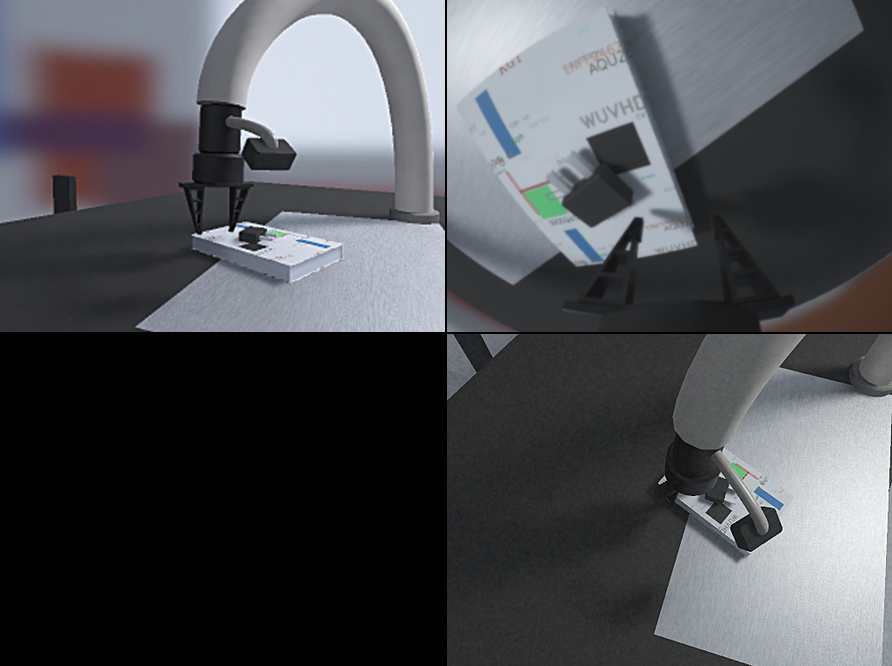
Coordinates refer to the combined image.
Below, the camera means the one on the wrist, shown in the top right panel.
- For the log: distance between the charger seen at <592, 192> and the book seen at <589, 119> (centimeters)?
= 4.2
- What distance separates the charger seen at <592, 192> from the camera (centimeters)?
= 12.6
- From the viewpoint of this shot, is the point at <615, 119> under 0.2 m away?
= Yes.
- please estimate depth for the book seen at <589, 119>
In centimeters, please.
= 11.6
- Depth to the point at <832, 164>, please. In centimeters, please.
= 16.7
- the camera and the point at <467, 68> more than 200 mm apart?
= No.
